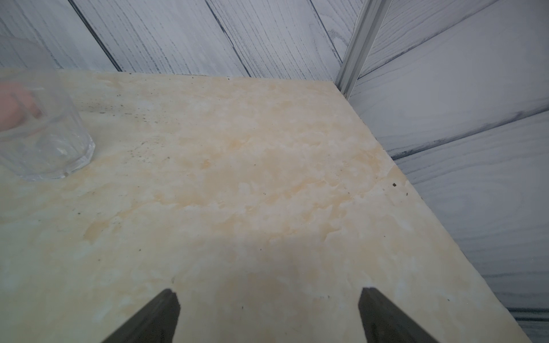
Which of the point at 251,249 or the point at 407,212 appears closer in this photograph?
the point at 251,249

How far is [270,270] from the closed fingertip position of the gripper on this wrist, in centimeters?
6.8

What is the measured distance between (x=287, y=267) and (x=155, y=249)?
11.0cm

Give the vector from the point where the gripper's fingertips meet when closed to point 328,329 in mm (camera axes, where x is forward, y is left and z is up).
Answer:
(45, -42, -52)

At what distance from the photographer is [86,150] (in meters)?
0.19

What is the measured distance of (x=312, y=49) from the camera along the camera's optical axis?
38.0 cm

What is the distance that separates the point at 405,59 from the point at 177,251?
0.41 metres

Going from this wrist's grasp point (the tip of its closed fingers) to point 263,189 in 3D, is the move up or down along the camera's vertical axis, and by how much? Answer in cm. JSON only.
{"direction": "up", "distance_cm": 4.0}

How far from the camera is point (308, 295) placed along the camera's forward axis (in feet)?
0.50

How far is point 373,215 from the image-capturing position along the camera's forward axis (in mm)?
208

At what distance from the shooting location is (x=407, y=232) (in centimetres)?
20.0

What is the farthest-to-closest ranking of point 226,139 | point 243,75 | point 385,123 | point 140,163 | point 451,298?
point 243,75 > point 385,123 > point 226,139 > point 140,163 > point 451,298

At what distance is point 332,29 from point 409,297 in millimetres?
410

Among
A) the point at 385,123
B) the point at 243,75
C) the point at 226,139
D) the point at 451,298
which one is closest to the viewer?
the point at 451,298

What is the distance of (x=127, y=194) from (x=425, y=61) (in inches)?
16.51

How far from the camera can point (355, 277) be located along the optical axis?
165 millimetres

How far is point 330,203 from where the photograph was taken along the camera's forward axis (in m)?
0.21

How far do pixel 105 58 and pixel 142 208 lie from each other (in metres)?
0.30

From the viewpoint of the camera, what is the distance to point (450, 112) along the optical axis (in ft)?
0.85

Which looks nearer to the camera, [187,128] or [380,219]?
[380,219]

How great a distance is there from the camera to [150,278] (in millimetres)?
145

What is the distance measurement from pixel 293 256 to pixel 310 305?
3.6 cm

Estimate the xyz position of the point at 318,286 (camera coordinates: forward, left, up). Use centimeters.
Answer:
(15.8, -3.9, -8.2)

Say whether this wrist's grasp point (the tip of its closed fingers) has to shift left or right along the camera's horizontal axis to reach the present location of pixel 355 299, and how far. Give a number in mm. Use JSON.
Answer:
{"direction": "right", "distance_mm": 67}

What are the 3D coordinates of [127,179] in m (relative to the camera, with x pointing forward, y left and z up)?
(0.192, 0.143, -0.001)

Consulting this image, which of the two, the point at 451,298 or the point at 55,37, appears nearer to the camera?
the point at 451,298

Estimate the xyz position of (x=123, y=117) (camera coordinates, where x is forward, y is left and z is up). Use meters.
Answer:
(0.243, 0.187, 0.072)
